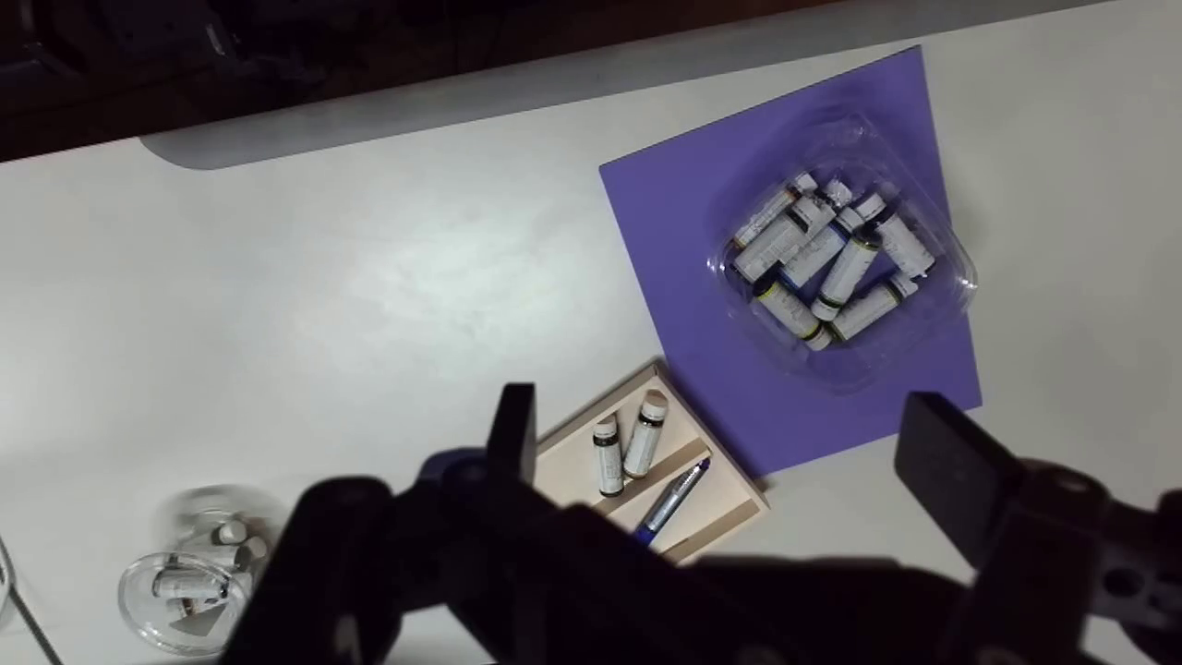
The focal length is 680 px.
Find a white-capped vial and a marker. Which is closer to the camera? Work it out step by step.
White-capped vial: pixel (892, 292), depth ≈ 56.2 cm
Marker: pixel (683, 483), depth ≈ 63.3 cm
Comparison: 56.2 < 63.3
Closer: white-capped vial
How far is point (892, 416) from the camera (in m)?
0.632
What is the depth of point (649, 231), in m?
0.567
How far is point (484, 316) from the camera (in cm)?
59.4
